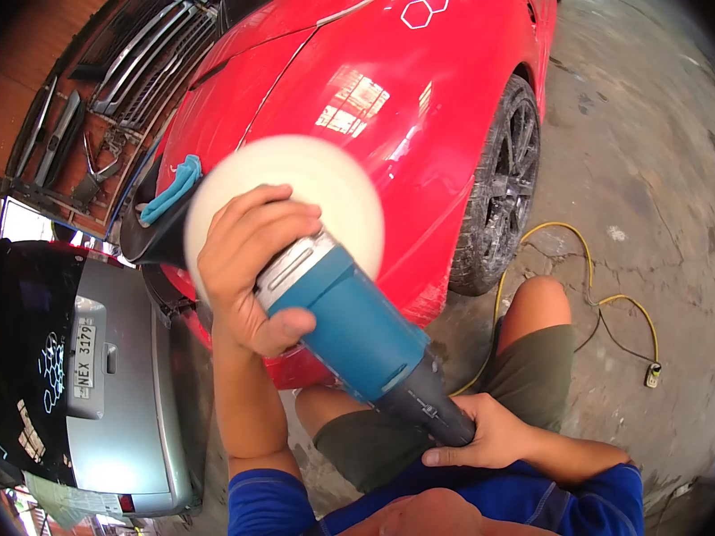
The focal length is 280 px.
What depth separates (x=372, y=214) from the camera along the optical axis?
0.326m

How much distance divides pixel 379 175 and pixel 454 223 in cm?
14.5

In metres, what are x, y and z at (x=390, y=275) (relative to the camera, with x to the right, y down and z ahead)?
(0.051, 0.012, 0.434)

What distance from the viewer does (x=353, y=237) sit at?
1.031 feet

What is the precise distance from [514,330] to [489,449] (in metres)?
0.288

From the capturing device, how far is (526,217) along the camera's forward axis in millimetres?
866

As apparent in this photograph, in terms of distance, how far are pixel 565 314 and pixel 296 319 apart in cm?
48.9

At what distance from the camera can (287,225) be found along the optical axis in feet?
0.617

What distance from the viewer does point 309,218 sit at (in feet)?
0.664

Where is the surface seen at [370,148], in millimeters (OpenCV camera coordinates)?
(22, -199, 428)

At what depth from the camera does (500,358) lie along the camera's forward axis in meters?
0.464

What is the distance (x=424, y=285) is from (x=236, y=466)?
17.00 inches

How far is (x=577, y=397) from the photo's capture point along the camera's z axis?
24.54 inches

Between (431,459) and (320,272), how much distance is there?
0.725 feet

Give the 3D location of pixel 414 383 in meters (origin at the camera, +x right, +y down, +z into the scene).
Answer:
(0.048, 0.096, 0.213)

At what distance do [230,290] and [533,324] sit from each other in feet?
1.572

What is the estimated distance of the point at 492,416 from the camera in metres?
0.237

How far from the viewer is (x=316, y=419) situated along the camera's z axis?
0.608 metres
